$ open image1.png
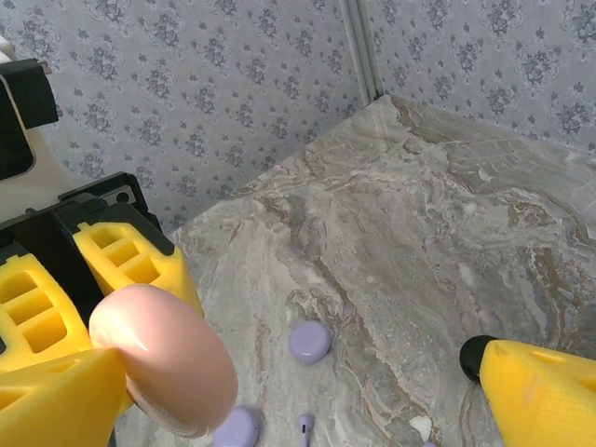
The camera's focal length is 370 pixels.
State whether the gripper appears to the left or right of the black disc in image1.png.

left

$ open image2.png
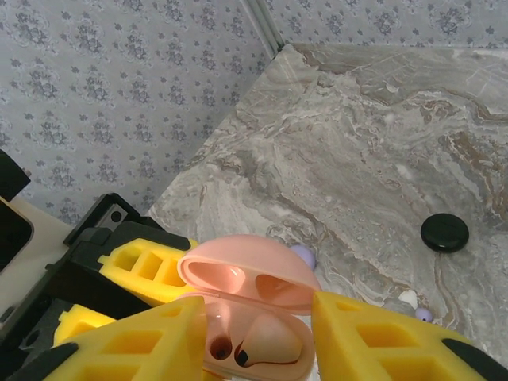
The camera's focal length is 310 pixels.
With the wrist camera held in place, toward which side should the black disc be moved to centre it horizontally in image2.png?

left

